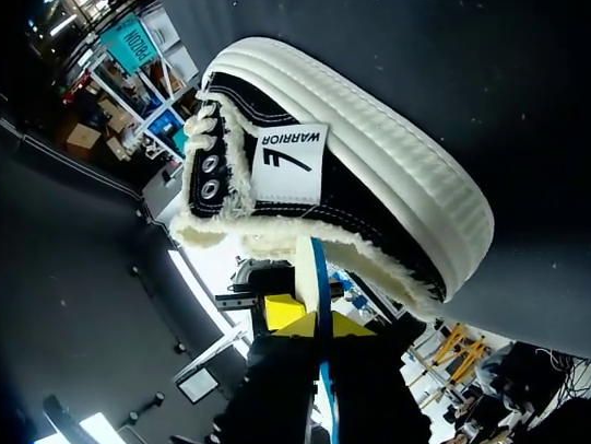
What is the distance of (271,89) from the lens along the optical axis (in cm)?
10.8

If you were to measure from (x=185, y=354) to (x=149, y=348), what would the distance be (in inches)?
22.16

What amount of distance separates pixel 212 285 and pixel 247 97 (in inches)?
122.51

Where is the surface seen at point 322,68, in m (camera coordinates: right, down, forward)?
(0.012, -0.081, 0.101)

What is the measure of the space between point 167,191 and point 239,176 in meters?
3.355

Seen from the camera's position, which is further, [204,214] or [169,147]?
[169,147]

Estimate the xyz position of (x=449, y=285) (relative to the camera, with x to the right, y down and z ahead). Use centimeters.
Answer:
(6.3, 2.7, 7.6)

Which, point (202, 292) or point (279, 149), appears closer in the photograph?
point (279, 149)

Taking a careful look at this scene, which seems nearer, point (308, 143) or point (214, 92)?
point (308, 143)

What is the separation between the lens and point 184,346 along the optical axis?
7.978ft

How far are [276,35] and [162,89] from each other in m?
2.617

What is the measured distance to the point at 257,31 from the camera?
0.120m

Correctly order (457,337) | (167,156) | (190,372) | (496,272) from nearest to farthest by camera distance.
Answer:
(496,272), (190,372), (457,337), (167,156)

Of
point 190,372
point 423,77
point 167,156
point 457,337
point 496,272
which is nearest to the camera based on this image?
point 423,77

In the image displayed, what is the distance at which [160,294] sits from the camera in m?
2.615

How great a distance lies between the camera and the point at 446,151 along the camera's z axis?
0.248 feet

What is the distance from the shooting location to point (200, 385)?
115.4 centimetres

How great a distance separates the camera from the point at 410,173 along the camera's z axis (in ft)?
0.257

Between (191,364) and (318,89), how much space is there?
1681mm

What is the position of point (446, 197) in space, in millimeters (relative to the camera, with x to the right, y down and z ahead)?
(57, -10, 73)

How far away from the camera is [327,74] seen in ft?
0.329

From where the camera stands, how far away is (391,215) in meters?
0.081

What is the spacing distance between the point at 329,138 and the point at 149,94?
274.0 cm
